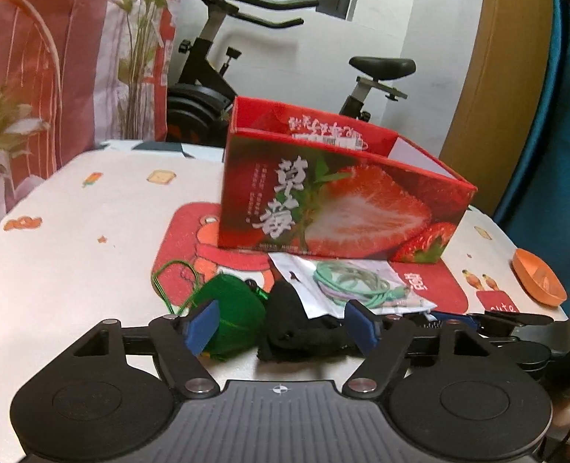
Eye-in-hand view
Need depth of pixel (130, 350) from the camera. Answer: About 8.0 centimetres.
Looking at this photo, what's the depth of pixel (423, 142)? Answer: About 87.8 centimetres.
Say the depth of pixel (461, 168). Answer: About 72.3 centimetres.
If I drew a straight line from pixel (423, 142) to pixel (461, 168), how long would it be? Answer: About 20.7 centimetres.
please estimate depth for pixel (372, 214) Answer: About 29.2 centimetres.
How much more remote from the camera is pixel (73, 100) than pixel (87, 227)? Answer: About 7.1 centimetres.
